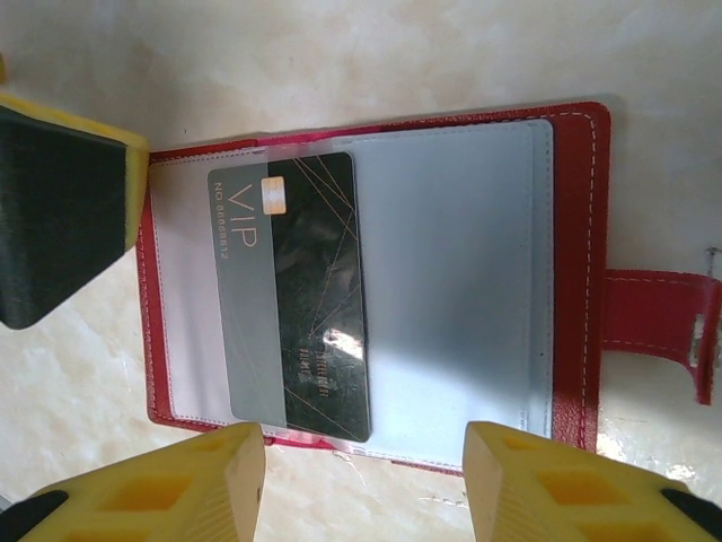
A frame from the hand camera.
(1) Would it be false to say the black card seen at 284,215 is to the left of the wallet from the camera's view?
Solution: No
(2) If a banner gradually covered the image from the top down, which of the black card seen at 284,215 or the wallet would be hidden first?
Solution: The black card
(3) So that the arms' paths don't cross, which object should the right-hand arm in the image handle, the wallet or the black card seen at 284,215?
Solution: The wallet
